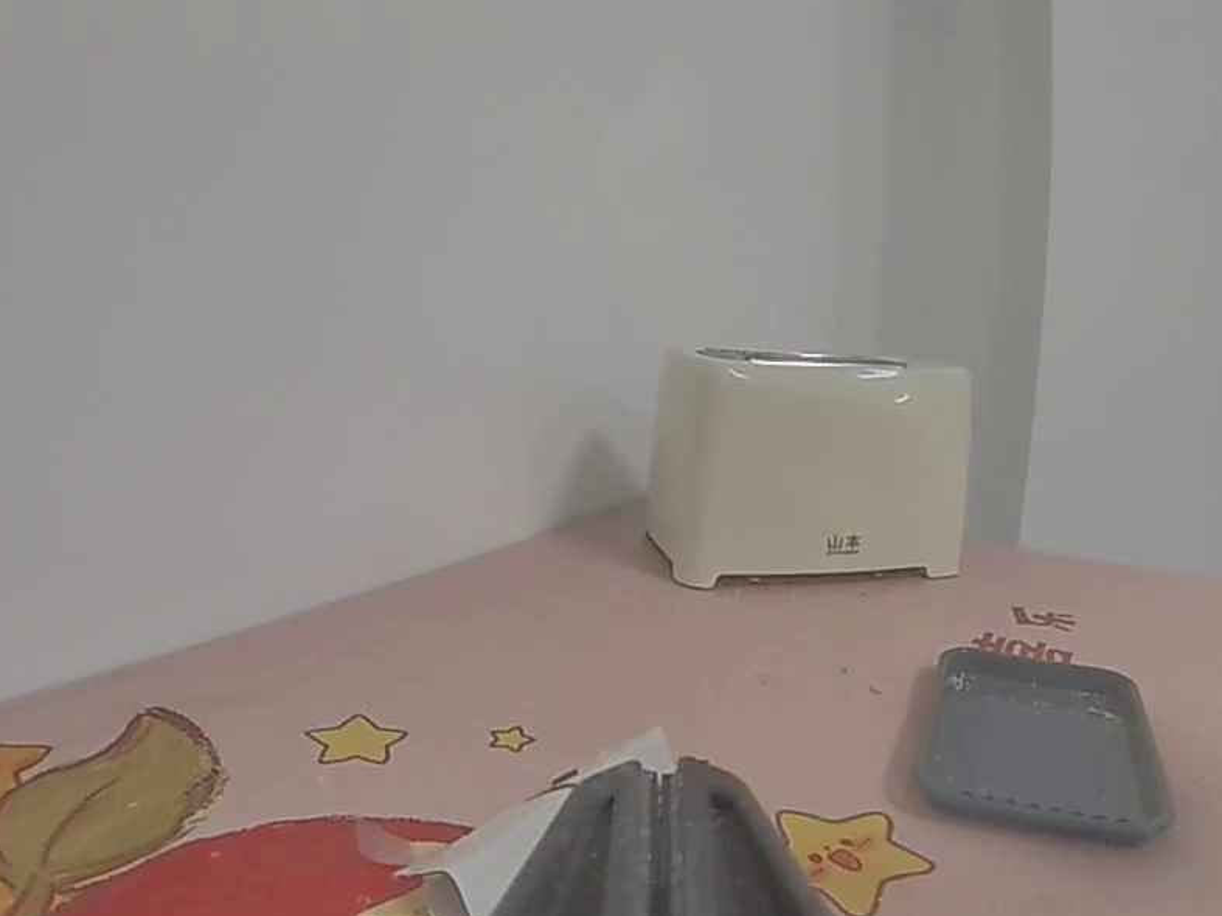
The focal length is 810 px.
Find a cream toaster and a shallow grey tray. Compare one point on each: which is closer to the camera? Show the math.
Cream toaster: at (794, 461), depth ≈ 54.7 cm
Shallow grey tray: at (1031, 742), depth ≈ 33.6 cm
Comparison: 33.6 < 54.7
Closer: shallow grey tray
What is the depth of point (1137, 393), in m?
1.186
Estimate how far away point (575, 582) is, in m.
0.537
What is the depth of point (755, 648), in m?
0.450
